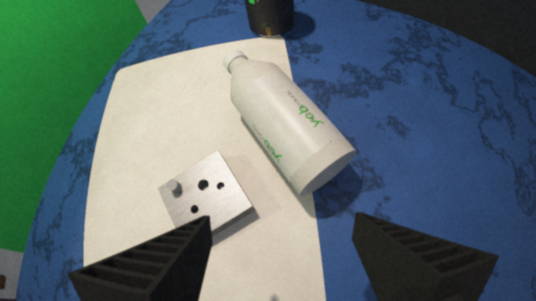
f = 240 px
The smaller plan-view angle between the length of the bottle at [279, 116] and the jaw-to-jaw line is 58°.
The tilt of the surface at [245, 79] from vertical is 66°.
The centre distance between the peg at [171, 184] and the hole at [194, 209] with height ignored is 3 cm.
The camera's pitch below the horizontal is 65°.
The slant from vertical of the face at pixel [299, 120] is 88°.
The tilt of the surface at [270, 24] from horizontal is 90°.
